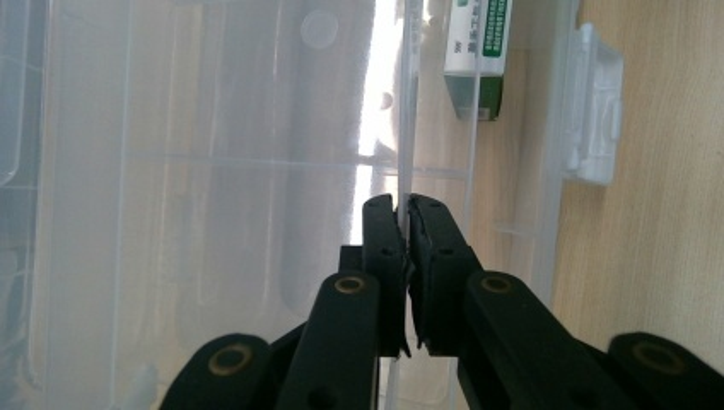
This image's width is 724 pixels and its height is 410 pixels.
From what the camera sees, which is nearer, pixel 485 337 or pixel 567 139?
pixel 485 337

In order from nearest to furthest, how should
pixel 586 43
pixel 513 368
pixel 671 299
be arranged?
1. pixel 513 368
2. pixel 586 43
3. pixel 671 299

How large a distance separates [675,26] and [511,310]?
26.5cm

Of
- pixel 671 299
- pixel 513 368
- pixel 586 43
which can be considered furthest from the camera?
pixel 671 299

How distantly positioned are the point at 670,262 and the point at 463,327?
222 mm

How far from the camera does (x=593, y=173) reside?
188 mm

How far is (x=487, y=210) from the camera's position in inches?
10.22

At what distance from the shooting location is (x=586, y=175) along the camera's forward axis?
18.5cm

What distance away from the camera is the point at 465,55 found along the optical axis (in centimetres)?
17.2

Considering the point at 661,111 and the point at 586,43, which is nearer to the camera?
the point at 586,43

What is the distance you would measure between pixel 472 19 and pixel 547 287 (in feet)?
0.557

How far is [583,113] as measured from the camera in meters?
0.157

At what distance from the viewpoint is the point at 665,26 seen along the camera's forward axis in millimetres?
228

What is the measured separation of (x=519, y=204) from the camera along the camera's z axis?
25.3cm

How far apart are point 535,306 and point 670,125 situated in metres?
0.237

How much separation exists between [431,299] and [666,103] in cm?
24.2

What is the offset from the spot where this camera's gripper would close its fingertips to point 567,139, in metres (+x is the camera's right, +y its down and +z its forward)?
(0.077, -0.035, 0.042)

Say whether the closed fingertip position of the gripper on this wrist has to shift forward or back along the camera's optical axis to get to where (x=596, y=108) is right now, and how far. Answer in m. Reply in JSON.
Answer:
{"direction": "forward", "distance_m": 0.073}

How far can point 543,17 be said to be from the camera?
0.816 ft

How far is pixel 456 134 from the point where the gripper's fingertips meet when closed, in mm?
171

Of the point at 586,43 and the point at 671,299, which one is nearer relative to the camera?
the point at 586,43

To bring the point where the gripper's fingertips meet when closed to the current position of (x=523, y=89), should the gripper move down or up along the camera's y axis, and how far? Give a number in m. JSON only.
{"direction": "up", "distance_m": 0.086}

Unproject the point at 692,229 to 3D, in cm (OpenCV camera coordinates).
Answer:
(20.0, 1.6, 22.4)

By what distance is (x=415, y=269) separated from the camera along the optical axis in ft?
0.312

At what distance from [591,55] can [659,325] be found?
179mm

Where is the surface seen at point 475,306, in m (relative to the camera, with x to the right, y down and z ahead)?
(0.021, 0.019, 0.068)

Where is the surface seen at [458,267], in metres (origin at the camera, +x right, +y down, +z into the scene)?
(0.021, 0.014, 0.080)
